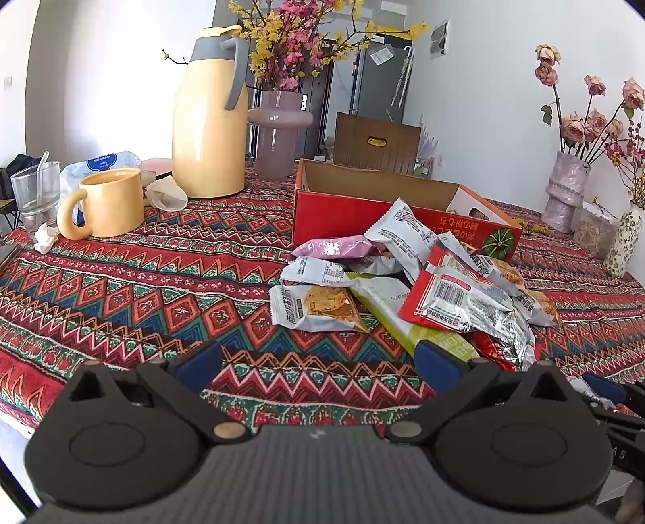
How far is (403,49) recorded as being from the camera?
2.464 metres

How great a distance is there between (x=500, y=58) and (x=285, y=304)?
173.6 cm

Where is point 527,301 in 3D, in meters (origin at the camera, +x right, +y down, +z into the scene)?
(0.225, 0.035, 0.267)

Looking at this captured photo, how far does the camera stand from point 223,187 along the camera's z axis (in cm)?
49.1

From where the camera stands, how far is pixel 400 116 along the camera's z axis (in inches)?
112.53

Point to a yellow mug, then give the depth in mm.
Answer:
(109, 201), 310 mm

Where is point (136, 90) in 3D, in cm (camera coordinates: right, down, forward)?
(-173.9, -170.3, 211.0)

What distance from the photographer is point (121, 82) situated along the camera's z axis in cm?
204.9

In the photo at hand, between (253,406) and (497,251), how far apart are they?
0.373 meters

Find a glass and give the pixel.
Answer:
(34, 189)

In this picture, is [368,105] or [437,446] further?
[368,105]

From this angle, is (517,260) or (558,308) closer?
(558,308)

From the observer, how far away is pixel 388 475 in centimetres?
4.5

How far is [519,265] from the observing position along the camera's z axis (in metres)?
0.415

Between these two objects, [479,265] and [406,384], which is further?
[479,265]

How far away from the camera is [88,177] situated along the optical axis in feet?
1.070

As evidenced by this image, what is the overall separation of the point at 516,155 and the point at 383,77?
215.8 cm

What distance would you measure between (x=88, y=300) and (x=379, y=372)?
26.4 cm

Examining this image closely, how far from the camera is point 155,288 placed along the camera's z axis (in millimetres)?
257

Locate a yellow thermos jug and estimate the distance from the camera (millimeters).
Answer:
(209, 121), 422 millimeters

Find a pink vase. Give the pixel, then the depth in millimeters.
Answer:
[277, 129], 582 millimeters
